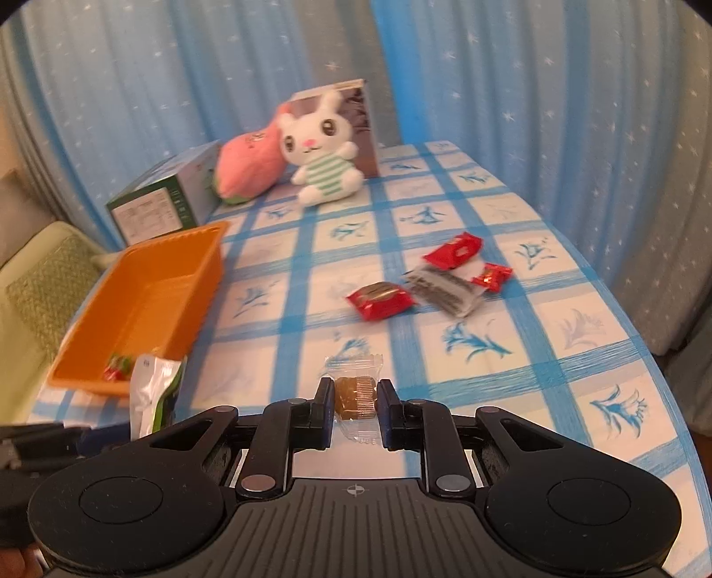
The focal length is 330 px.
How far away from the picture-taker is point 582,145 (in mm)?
616

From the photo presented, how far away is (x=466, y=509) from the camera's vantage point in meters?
0.05

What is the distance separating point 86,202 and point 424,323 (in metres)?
1.52

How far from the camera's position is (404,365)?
0.960 ft

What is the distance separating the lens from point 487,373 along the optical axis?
0.27 metres

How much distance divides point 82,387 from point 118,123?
1.04 m

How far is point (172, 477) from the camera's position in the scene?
0.05 meters

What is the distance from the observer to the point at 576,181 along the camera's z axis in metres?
0.69

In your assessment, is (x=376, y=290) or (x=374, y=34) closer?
(x=376, y=290)

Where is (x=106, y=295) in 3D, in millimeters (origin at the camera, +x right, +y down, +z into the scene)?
(-368, -19, 396)

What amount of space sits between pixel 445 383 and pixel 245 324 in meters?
0.23

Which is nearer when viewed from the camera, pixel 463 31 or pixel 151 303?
pixel 151 303

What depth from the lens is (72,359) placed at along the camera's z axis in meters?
0.32

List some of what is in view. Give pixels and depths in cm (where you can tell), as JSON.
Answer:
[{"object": "small red candy", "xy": [492, 276], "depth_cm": 32.6}, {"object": "clear dark-striped packet", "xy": [445, 291]}, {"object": "clear-wrapped brown candy", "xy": [356, 396]}, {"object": "blue checked tablecloth", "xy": [490, 383], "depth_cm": 26.1}, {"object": "pouch", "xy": [154, 391], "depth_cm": 18.7}]

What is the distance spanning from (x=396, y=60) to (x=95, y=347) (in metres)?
0.82

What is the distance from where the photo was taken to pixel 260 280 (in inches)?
16.82

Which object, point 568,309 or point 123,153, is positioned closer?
point 568,309

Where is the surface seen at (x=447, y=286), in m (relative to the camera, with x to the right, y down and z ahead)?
(0.093, -0.022, 0.323)
